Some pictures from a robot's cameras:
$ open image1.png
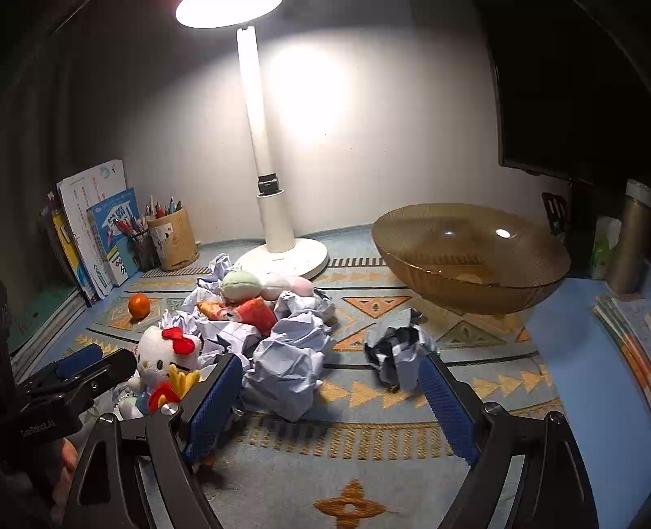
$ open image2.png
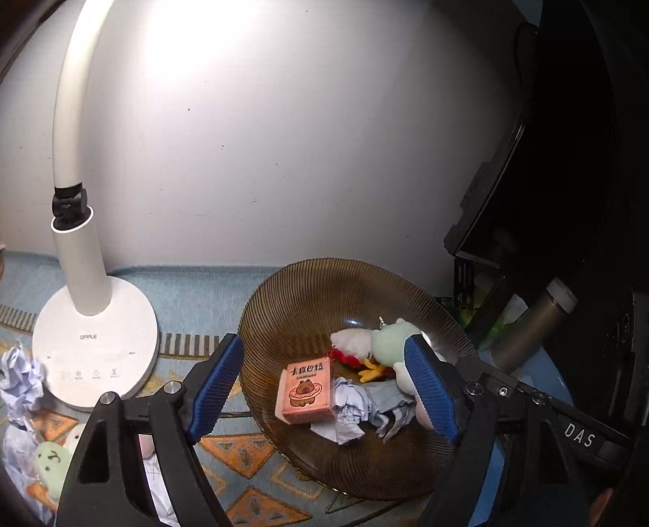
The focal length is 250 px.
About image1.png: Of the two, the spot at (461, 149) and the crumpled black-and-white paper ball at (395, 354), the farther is the spot at (461, 149).
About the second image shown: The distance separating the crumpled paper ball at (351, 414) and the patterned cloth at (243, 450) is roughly 0.097 m.
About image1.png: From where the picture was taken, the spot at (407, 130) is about 0.345 m away.
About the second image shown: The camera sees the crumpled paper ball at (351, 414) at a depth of 0.178 m.
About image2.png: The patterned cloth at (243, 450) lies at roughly 0.162 m from the camera.
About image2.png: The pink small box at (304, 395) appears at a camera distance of 0.181 m.
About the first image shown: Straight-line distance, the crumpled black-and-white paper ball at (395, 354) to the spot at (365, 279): 0.179 m.
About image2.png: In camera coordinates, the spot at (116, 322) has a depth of 0.181 m.
